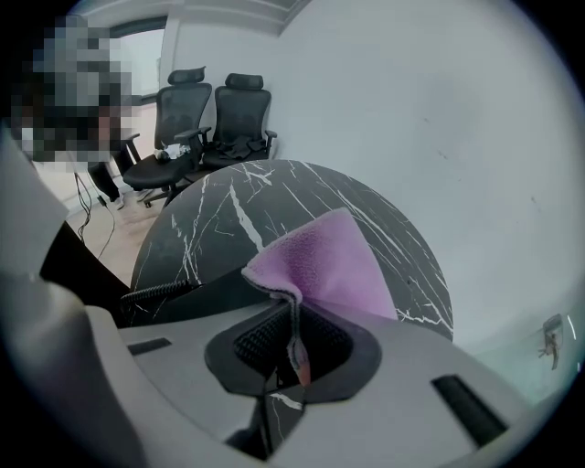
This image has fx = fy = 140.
What is the distance between the camera and the cloth at pixel (x=322, y=259)?
approximately 10.8 cm
Determine whether pixel (x=377, y=250) is located at a distance greater than 20 cm from the camera. Write 1 for yes and 0 for no.
1
Does the gap between the lens and pixel (x=267, y=155) exceed 190 cm? Write 1 for yes and 0 for no.
0
how far away is pixel (x=328, y=111) from the camera in this shot
approximately 64.5 cm
Quick one: pixel (x=366, y=220) or pixel (x=383, y=186), which is farther out from the camera?
pixel (x=383, y=186)
What is the depth value of pixel (x=234, y=313)?
approximately 7.4 cm
Depth to pixel (x=225, y=125), please.
approximately 101.2 cm
How far is pixel (x=377, y=250) to the cloth at pixel (x=322, y=259)?
approximately 26.5 cm
